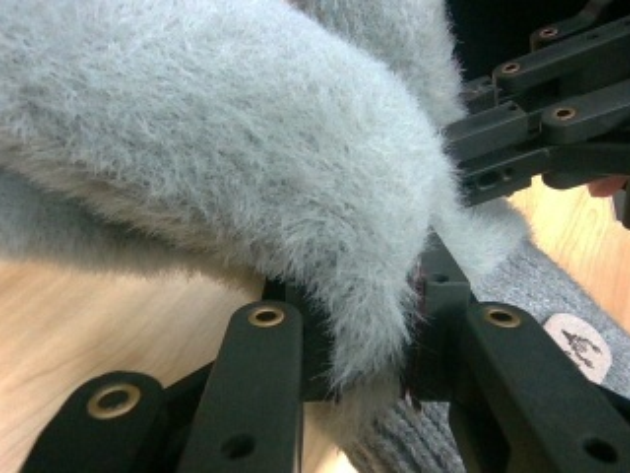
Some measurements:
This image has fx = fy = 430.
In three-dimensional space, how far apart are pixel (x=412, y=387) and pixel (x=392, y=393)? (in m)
0.005 m
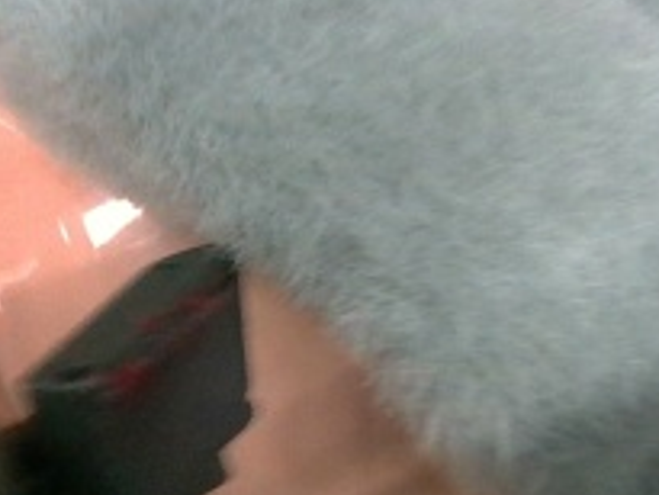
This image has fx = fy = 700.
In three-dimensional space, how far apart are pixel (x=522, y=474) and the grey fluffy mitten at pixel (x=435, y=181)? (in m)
0.041 m
